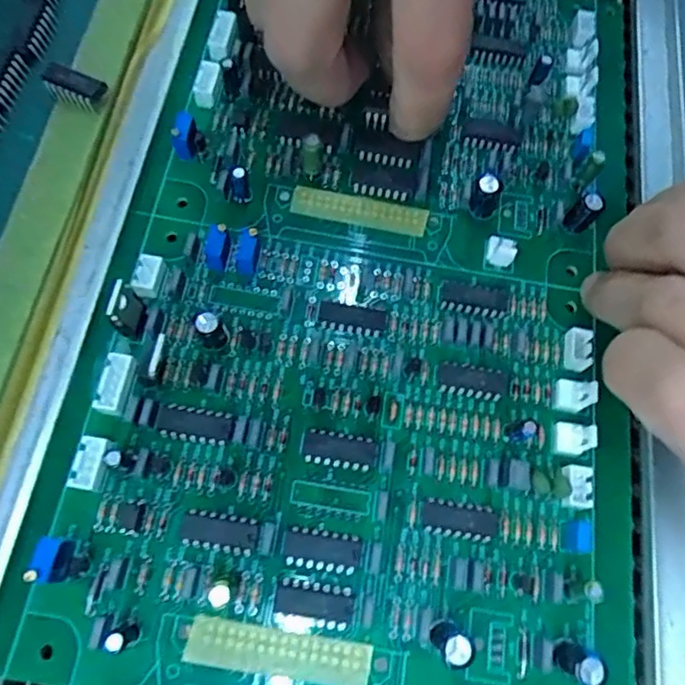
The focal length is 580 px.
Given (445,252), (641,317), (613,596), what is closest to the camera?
(641,317)

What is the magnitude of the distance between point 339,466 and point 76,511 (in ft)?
0.218

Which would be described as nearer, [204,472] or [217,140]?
[204,472]

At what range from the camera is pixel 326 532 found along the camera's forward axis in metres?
0.146

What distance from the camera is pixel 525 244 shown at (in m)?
0.181

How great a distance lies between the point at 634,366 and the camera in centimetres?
12.0

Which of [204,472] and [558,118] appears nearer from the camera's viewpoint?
[204,472]

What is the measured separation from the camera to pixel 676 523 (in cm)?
14.9

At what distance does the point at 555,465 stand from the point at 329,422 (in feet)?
0.203

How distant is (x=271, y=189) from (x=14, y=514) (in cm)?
11.3

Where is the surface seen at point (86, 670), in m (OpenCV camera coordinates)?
(-0.059, 0.075, 0.133)

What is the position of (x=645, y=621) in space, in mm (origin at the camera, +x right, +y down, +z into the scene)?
(76, 70, 146)

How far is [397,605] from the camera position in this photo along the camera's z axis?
0.142 meters

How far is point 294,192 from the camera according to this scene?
7.10 inches

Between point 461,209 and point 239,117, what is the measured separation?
0.077 metres

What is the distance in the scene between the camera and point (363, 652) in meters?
0.138

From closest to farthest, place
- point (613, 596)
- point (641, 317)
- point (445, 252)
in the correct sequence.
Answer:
point (641, 317) < point (613, 596) < point (445, 252)

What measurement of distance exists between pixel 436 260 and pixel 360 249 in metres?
0.023

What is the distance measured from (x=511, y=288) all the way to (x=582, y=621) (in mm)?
91

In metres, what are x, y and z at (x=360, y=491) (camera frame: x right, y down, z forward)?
(0.005, 0.039, 0.151)

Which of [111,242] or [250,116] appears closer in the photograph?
[111,242]

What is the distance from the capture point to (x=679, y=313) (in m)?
0.125

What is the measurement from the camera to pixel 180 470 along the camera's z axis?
0.150 metres
